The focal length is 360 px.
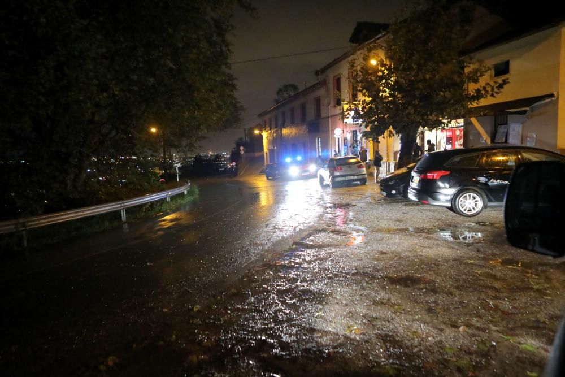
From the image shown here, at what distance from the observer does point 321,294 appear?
4.80m

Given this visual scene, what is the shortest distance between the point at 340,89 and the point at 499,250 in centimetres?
2353

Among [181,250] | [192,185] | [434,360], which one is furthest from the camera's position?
[192,185]

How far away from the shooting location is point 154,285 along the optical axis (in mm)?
5527

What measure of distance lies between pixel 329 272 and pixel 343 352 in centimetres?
225

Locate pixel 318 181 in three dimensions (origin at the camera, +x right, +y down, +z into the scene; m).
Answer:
(2.18, -0.41, 21.95)

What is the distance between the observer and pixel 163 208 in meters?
14.3

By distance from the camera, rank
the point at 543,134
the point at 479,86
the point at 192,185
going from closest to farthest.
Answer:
the point at 543,134 < the point at 479,86 < the point at 192,185

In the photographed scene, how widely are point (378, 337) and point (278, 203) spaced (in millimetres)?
10668

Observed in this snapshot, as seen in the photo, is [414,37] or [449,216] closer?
[449,216]

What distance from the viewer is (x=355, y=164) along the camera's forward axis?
17797 millimetres

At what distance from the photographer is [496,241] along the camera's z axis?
6945 millimetres

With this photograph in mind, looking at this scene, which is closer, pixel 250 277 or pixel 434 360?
pixel 434 360

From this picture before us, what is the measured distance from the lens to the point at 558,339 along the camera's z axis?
53.4 inches

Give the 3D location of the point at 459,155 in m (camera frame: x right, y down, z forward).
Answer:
(4.54, -0.84, 9.25)

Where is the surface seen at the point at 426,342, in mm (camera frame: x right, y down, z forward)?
(1399, 1501, 3512)

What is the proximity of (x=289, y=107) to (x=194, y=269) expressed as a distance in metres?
37.9

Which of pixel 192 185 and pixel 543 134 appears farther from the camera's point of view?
pixel 192 185

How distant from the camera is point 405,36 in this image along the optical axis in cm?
1491

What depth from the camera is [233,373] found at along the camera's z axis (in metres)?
3.17

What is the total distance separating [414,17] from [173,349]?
15.6 meters

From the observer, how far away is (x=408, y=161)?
17.3m

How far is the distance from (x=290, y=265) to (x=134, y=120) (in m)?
9.08
